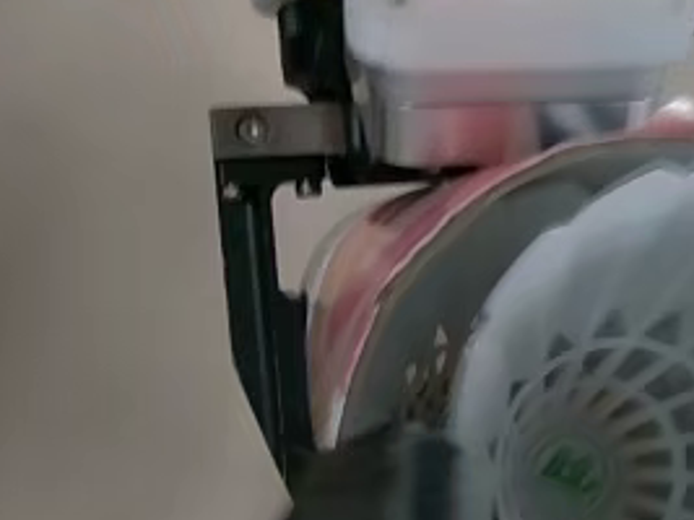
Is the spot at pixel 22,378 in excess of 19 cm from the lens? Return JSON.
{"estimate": true}
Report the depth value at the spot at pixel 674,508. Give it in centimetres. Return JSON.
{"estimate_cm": 11.9}
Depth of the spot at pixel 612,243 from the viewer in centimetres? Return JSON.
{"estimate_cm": 10.9}
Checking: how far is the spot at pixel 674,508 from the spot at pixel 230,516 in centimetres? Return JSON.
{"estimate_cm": 12.7}
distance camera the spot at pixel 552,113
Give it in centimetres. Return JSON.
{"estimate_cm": 13.0}
